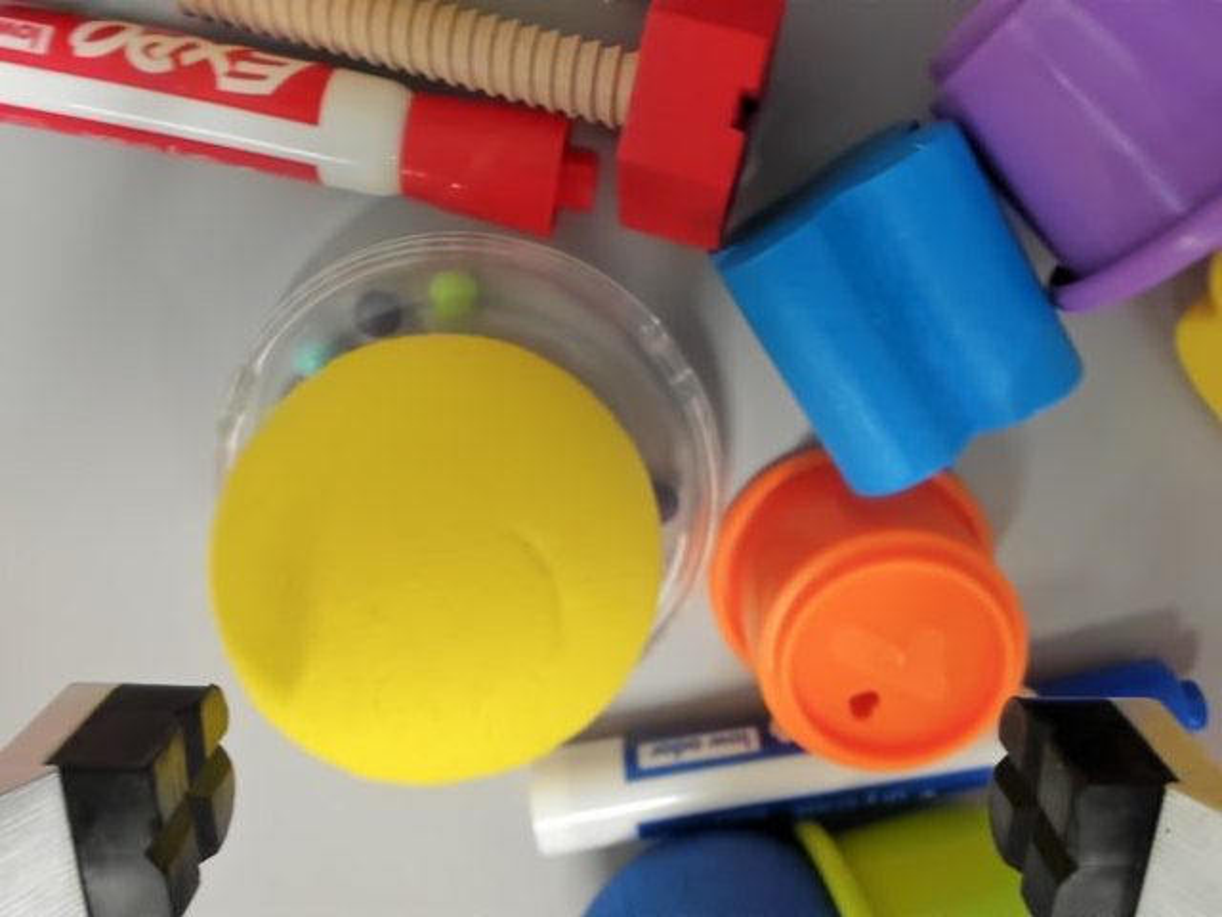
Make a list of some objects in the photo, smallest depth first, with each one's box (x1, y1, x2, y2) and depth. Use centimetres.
yellow round block: [212, 334, 663, 783]; 11.5 cm
purple toy cup: [934, 0, 1222, 311]; 11.6 cm
red wooden toy bolt: [179, 0, 785, 248]; 12.8 cm
blue plastic block: [714, 122, 1083, 495]; 13.4 cm
orange toy cup: [710, 451, 1027, 770]; 14.9 cm
clear round container: [220, 233, 720, 636]; 16.0 cm
green toy cup: [796, 804, 1027, 917]; 16.9 cm

